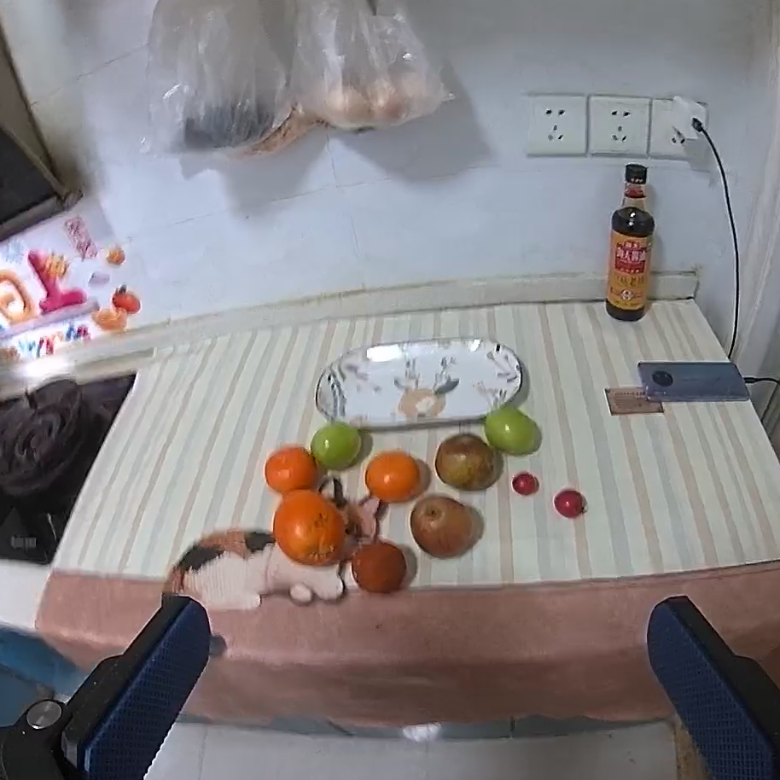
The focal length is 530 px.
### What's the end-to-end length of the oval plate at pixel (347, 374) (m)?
0.286m

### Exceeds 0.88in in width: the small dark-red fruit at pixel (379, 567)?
yes

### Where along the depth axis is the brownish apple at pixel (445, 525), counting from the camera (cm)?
52.1cm

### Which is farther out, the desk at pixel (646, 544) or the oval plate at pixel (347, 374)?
the oval plate

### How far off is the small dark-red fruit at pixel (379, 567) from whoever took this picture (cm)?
50.9cm

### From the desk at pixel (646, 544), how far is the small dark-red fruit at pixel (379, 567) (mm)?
283mm

